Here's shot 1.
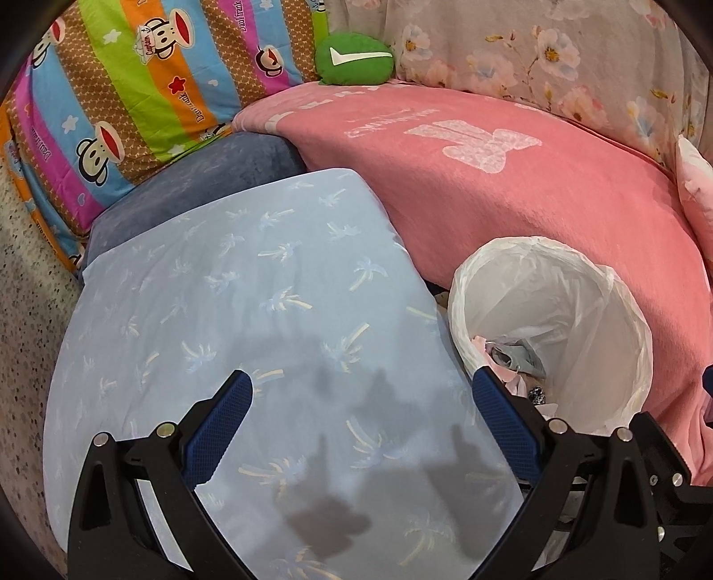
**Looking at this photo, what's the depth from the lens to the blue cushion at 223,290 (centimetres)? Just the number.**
31.0

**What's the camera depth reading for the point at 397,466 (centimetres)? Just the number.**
17.6

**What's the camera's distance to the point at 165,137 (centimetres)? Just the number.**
67.0

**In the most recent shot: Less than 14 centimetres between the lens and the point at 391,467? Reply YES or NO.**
NO

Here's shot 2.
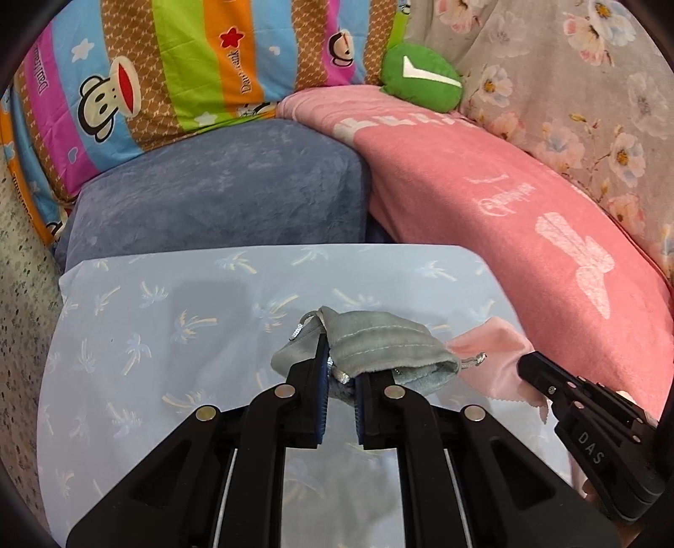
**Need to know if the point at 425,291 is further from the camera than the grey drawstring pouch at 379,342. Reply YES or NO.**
YES

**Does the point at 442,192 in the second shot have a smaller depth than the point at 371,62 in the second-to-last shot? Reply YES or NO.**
YES

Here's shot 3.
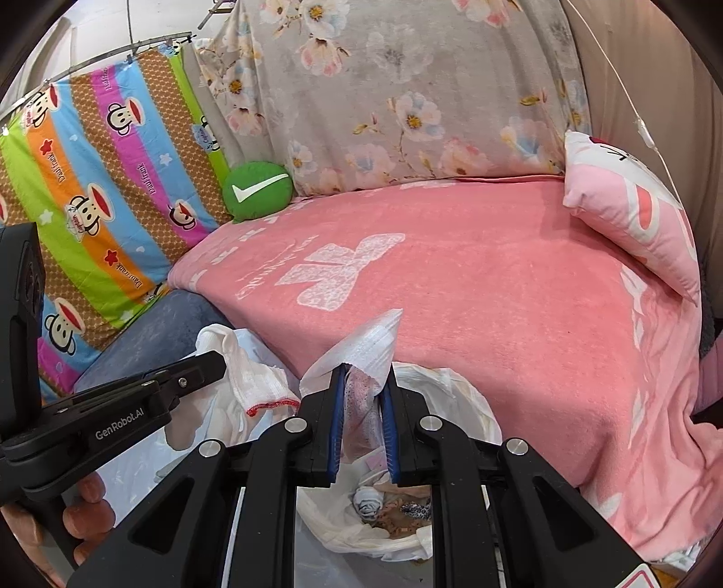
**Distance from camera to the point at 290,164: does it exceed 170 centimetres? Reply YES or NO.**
NO

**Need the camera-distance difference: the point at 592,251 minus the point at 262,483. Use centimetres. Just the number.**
31.7

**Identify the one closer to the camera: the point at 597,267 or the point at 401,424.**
point at 401,424

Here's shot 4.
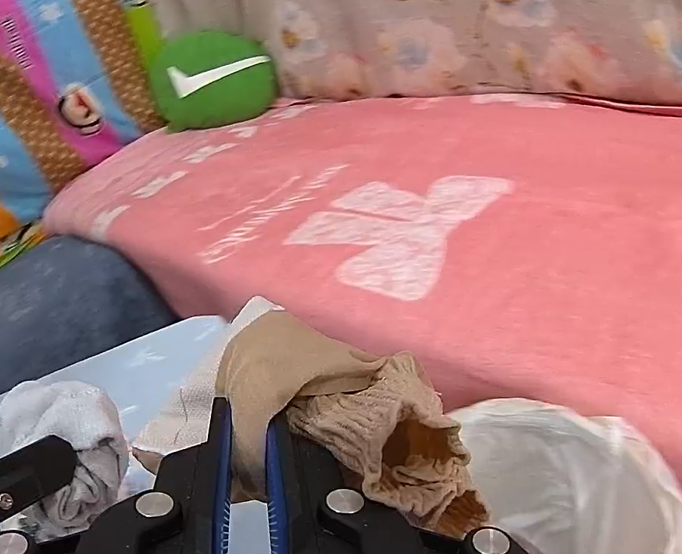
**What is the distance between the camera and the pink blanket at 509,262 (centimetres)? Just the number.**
46.5

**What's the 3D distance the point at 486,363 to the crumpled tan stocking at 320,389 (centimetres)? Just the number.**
29.7

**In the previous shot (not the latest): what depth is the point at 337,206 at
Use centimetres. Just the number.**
94.7

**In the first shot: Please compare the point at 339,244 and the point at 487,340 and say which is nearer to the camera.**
point at 339,244

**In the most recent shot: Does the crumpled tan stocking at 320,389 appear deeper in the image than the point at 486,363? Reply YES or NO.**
NO

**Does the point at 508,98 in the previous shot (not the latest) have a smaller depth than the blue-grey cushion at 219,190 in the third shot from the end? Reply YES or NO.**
NO

